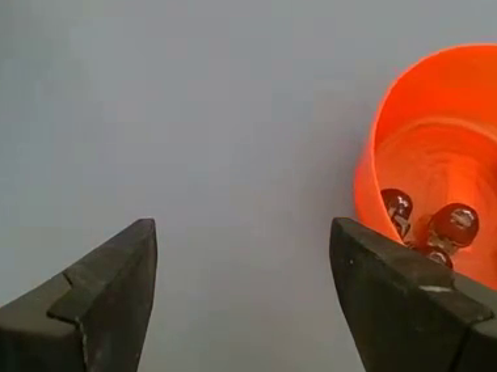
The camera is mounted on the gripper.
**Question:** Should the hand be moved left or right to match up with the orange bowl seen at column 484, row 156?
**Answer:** right

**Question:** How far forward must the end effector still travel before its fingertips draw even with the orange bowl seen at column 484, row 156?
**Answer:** 9.9 cm

